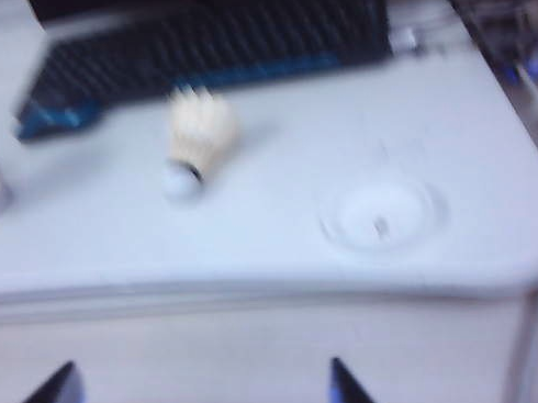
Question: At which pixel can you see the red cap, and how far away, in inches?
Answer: I can't tell, because I don't see any red cap.

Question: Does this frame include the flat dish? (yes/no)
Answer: Yes

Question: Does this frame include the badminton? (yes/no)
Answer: Yes

